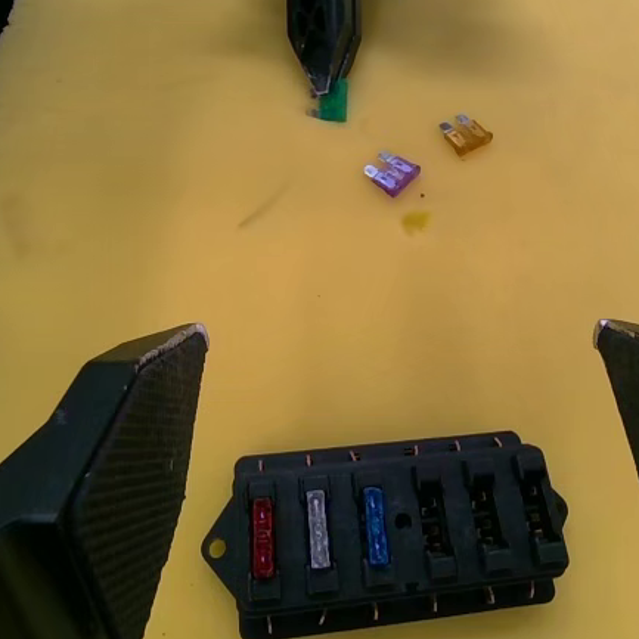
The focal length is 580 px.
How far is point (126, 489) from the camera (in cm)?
6.8
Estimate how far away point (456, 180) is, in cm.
24.1
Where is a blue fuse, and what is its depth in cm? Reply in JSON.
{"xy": [374, 526], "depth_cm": 15.0}
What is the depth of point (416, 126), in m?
0.252
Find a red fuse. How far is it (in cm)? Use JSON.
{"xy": [263, 539], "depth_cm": 14.7}
